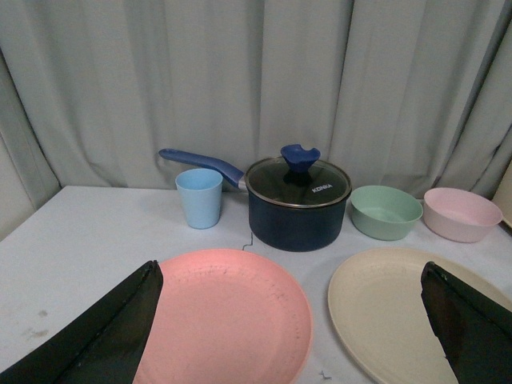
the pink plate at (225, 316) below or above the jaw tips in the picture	below
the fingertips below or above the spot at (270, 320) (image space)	above
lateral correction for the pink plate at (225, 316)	left
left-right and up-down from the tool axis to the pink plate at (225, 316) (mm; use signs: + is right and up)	-46, -254
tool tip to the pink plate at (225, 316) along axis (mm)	188
